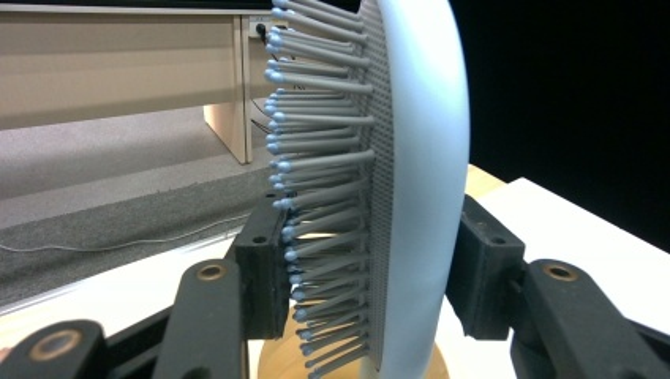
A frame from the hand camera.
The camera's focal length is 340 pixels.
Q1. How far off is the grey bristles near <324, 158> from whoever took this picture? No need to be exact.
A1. Estimated at 8 centimeters.

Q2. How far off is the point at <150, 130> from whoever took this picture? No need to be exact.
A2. Estimated at 190 centimeters.

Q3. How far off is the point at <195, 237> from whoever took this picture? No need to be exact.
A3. Estimated at 128 centimeters.

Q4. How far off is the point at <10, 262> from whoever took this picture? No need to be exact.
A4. Estimated at 108 centimeters.

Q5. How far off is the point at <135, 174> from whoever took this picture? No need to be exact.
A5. Estimated at 154 centimeters.

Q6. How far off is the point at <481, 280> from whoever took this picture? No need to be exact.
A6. Estimated at 8 centimeters.

